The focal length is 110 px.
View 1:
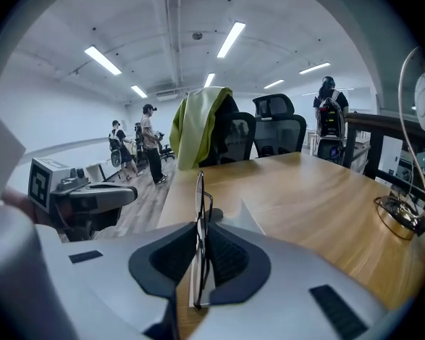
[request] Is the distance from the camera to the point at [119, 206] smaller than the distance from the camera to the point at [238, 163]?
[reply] Yes
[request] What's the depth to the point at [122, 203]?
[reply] 5.1 in
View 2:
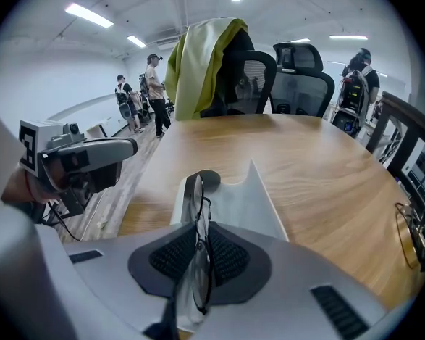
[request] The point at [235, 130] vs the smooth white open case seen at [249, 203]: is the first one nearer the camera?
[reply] No
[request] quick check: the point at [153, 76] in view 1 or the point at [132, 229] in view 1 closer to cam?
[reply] The point at [132, 229] in view 1
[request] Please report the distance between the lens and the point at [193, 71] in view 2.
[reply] 13.2 in
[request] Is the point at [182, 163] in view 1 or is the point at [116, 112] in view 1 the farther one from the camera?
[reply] The point at [116, 112] in view 1
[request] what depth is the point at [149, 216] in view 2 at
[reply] 5.5 in
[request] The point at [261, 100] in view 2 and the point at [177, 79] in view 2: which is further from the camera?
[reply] The point at [261, 100] in view 2
